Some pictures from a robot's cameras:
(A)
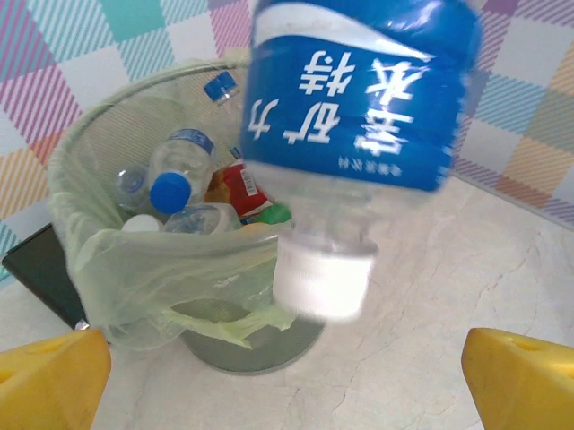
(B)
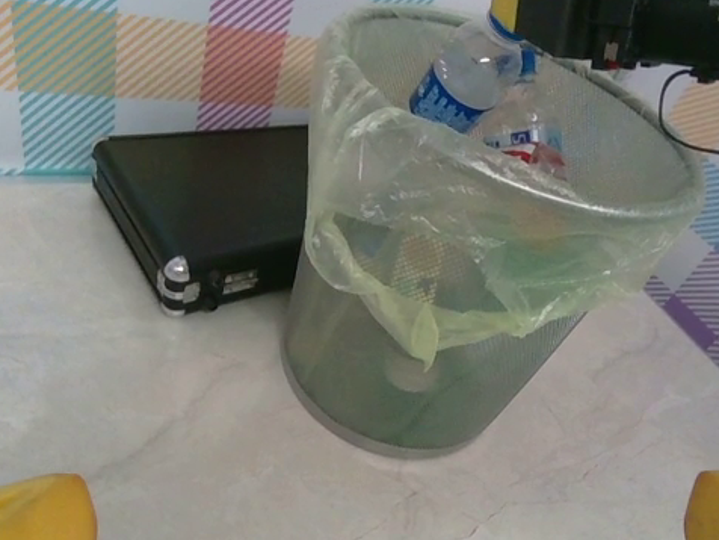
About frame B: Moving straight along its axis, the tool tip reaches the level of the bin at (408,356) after 10.8 inches.
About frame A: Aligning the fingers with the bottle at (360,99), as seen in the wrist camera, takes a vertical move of 2.4 inches up.
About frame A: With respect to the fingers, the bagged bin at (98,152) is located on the left.
